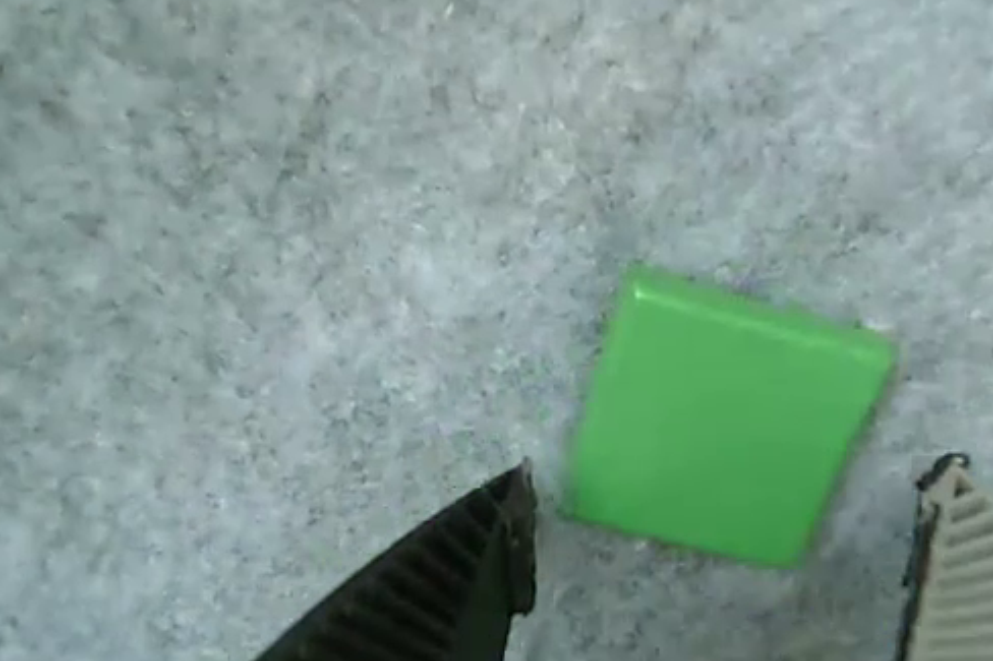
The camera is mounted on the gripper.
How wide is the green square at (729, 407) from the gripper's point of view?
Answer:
0.034 m
